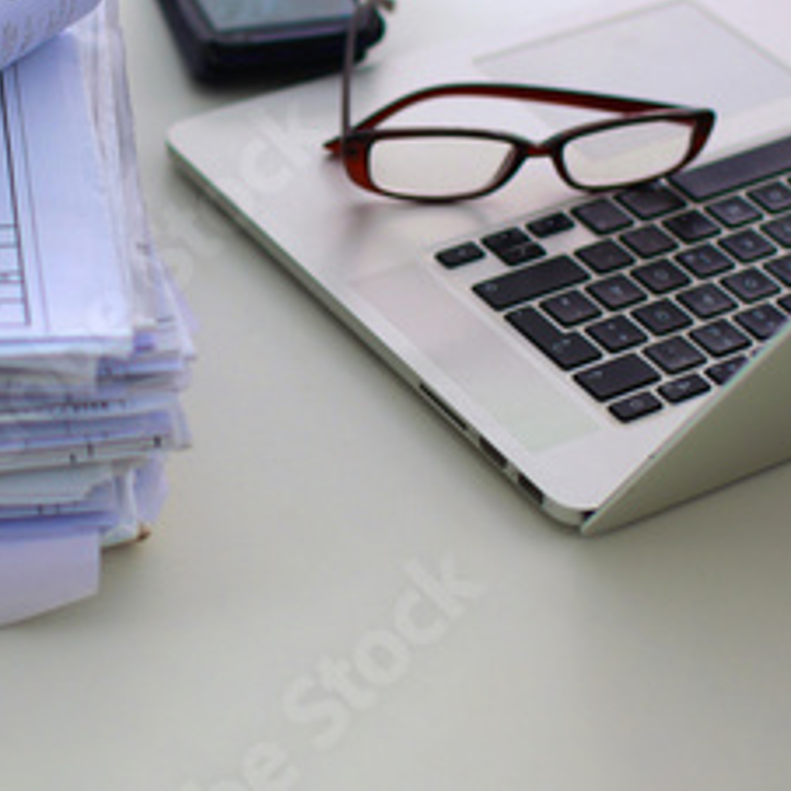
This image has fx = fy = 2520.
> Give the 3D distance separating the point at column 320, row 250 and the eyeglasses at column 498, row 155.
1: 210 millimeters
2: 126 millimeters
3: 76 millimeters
3: 76 millimeters
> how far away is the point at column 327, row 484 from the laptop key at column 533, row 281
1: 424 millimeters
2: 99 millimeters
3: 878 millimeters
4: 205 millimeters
2: 99 millimeters
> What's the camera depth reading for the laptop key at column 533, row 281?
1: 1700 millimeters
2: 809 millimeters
2: 809 millimeters
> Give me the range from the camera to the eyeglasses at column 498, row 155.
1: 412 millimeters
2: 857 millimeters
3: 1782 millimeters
2: 857 millimeters
